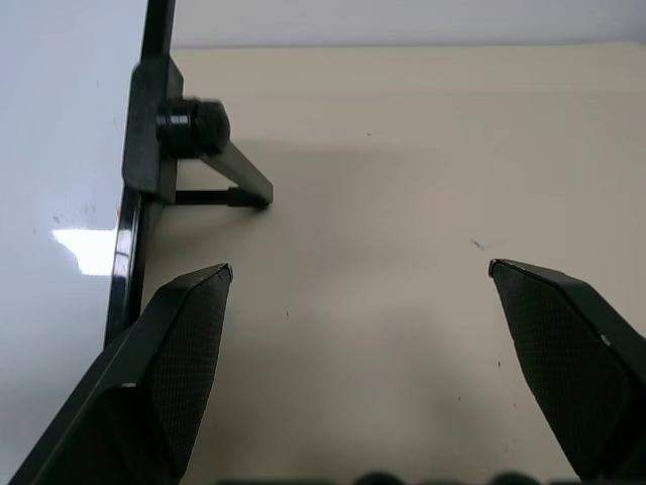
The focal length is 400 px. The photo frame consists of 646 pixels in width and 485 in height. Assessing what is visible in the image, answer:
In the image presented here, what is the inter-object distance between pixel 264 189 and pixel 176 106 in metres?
0.068

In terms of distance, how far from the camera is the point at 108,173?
112 millimetres

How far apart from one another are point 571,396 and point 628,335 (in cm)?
1.4

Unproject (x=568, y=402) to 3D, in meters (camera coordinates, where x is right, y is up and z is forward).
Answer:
(0.045, -0.029, 0.071)

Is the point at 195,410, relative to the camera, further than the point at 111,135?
No

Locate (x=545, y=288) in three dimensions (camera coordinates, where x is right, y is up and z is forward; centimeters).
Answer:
(4.6, -0.9, 7.9)

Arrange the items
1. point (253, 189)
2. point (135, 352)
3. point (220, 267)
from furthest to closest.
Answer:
point (253, 189) → point (220, 267) → point (135, 352)

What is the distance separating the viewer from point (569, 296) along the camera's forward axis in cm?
7.3

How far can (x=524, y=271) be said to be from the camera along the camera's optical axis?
0.090m

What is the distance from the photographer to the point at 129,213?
103 millimetres

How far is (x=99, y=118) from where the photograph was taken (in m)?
0.116

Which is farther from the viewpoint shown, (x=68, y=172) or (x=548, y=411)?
(x=68, y=172)

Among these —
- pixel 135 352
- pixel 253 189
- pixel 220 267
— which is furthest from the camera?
pixel 253 189

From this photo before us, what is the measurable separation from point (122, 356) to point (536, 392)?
3.18 inches

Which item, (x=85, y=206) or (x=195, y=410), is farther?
(x=85, y=206)

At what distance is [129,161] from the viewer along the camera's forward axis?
0.102m

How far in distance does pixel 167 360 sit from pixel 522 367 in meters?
0.077

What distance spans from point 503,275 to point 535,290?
17 mm

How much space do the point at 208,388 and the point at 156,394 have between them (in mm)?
28

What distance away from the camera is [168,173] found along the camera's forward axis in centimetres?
10.5

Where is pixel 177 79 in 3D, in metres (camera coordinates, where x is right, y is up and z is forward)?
(-0.039, 0.046, 0.111)

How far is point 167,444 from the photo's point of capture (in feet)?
0.213

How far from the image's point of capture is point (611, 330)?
0.216ft
